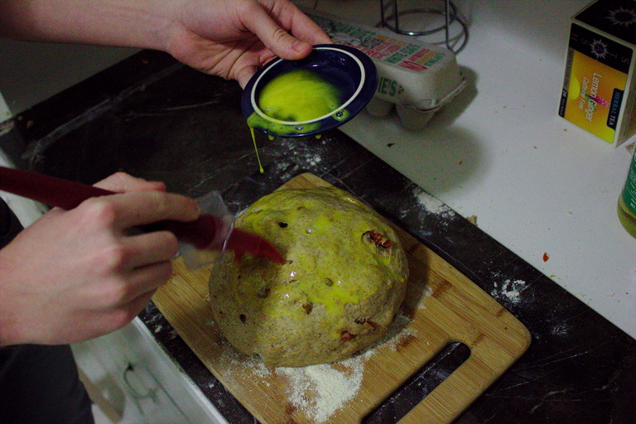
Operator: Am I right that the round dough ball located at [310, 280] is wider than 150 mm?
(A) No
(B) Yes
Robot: B
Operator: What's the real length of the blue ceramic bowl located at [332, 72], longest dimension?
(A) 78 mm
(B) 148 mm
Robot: B
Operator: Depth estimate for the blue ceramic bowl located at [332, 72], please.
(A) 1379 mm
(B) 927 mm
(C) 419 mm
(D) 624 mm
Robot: B
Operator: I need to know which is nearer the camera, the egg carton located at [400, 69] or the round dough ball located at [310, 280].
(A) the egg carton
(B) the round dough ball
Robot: B
